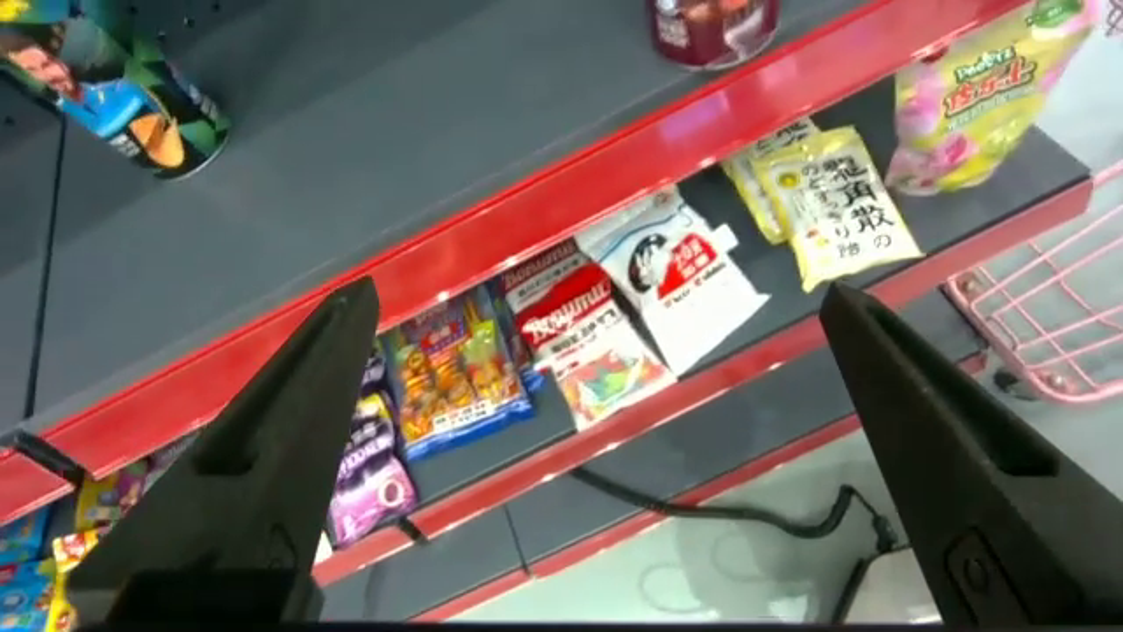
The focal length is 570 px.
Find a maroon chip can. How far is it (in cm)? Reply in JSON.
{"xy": [711, 34], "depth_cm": 26.5}
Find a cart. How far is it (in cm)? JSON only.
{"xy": [1039, 299], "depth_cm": 99.2}
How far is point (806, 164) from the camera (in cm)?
68.7
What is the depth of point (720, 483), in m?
1.000
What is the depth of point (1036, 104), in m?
0.577
